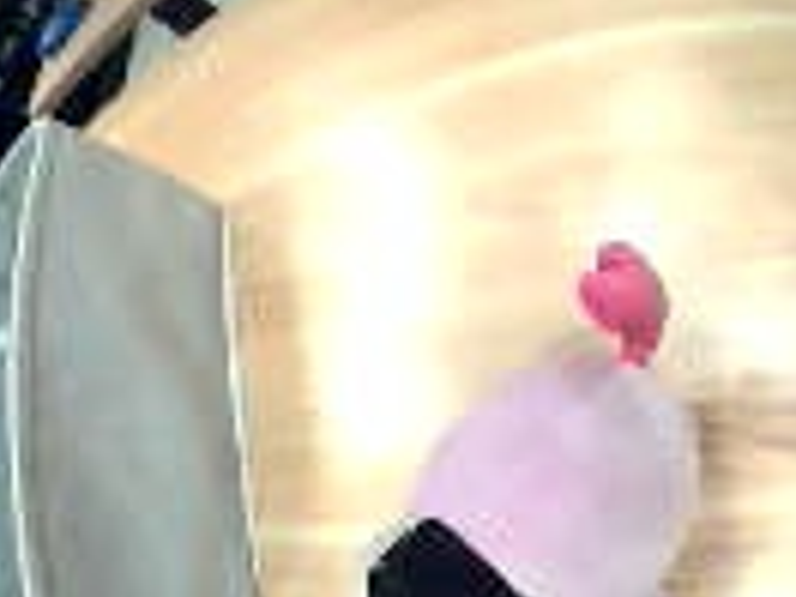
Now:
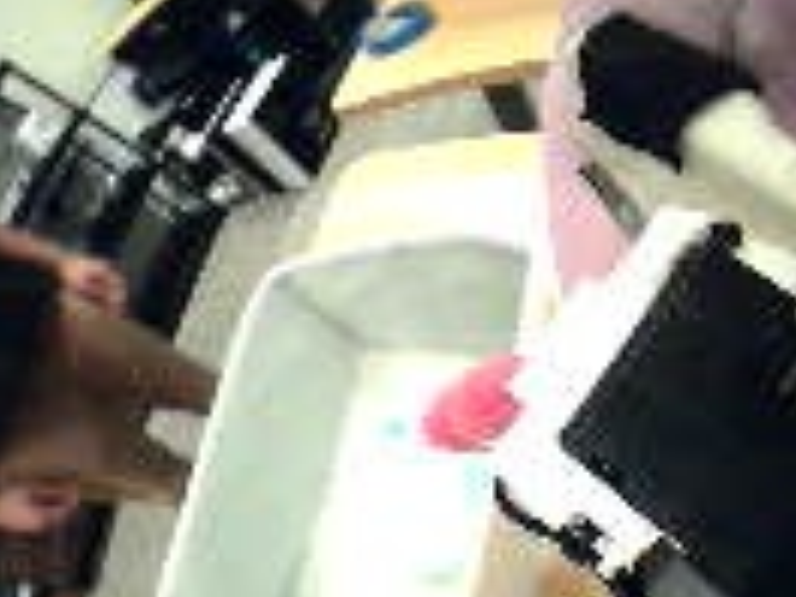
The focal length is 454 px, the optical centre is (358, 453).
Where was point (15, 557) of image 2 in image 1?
out of view
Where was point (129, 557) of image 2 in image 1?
out of view
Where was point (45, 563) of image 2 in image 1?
out of view
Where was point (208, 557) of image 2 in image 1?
out of view
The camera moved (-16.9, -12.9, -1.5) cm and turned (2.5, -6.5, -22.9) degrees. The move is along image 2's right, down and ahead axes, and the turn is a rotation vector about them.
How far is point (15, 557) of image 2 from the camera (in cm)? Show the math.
In image 1: out of view, so can't triangulate
Depth by eye ≈ 175.2 cm
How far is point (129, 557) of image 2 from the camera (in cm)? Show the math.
In image 1: out of view, so can't triangulate
Depth by eye ≈ 200.3 cm
